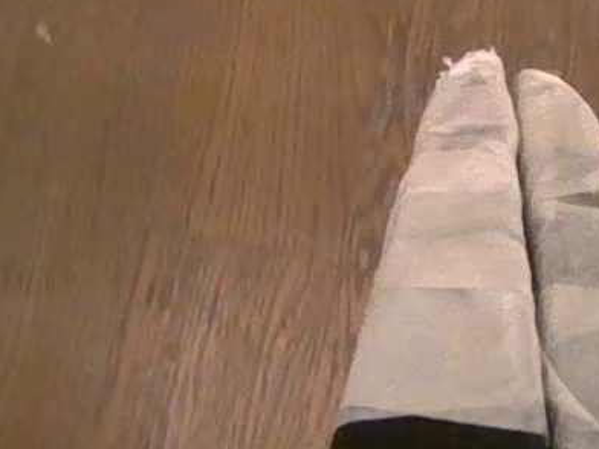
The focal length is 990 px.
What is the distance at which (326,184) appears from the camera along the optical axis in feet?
2.188

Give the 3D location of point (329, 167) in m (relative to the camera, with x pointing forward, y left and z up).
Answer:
(0.668, -0.022, 0.039)

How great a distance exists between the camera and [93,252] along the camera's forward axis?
0.670 meters

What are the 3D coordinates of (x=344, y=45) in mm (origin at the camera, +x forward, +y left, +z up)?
(676, -33, 124)

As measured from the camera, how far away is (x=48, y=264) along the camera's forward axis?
0.671 meters

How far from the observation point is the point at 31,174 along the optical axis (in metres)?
0.678

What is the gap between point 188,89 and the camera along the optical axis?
67.8 centimetres

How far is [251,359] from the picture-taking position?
25.91 inches

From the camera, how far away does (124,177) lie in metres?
0.674

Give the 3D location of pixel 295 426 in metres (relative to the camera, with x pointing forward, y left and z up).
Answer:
(0.653, 0.000, -0.130)

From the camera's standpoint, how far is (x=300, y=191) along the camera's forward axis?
0.668 m

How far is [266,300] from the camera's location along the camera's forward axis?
66.2 centimetres
